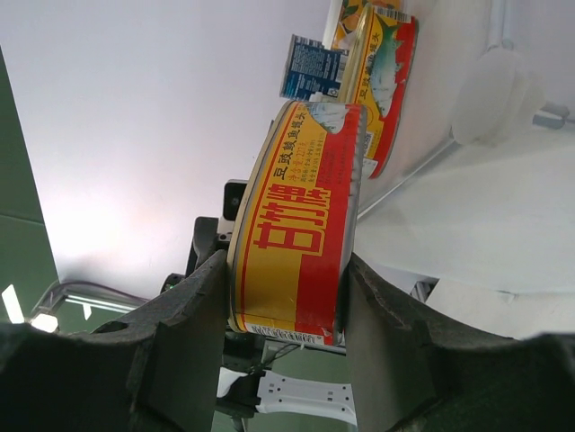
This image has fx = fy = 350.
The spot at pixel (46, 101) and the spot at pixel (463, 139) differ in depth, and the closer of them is the spot at pixel (463, 139).
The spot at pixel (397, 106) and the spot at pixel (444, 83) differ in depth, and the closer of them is the spot at pixel (444, 83).
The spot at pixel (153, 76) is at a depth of 632 millimeters.
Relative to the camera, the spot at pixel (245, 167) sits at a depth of 720 millimeters.
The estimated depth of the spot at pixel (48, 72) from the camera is 647 millimeters.
